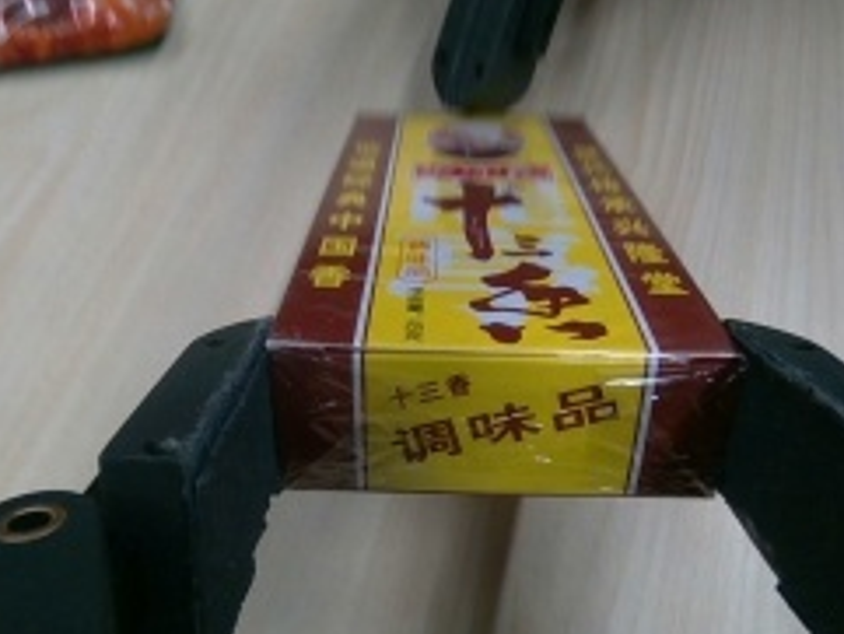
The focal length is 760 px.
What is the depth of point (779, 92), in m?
0.229
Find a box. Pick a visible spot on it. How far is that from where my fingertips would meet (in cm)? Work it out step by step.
Where the fingertips would meet: pixel (499, 369), depth ~ 11.2 cm
Box: pixel (502, 317), depth ~ 9.2 cm
Forward = object depth - fingertip depth = 9.2 - 11.2 = -2.0 cm
Right of the fingertips ~ -0.2 cm
Down from the fingertips ~ -0.8 cm
Straight-line distance = sqrt(forward**2 + right**2 + down**2) = sqrt((-2.0)**2 + (-0.2)**2 + (-0.8)**2) = 2.2 cm
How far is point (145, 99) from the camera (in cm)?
22.6
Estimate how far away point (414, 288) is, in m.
0.098
